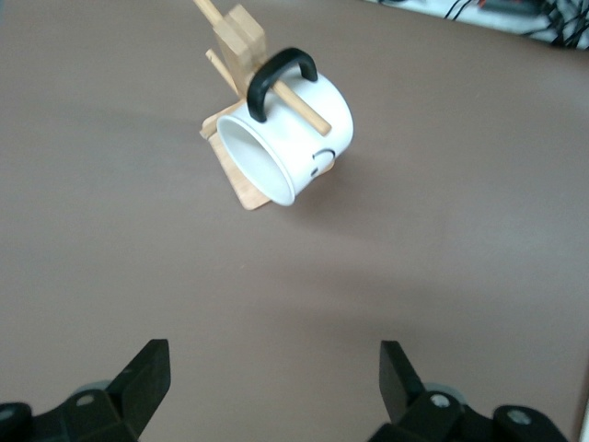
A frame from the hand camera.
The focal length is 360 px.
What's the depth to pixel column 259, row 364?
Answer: 0.572 m
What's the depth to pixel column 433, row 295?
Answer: 0.577 m
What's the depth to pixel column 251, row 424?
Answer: 0.571 m
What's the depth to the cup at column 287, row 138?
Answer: 0.277 m
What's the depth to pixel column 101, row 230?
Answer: 0.569 m
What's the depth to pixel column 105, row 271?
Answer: 0.569 m
